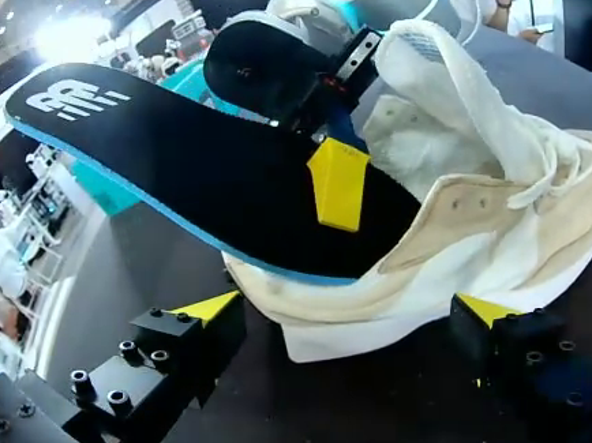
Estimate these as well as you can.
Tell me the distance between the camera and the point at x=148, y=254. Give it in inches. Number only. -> 14.4
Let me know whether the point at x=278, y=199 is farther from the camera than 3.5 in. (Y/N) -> Y
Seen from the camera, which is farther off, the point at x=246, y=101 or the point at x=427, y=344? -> point at x=246, y=101
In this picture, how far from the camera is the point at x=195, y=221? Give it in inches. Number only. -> 4.1
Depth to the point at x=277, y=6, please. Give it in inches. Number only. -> 9.0
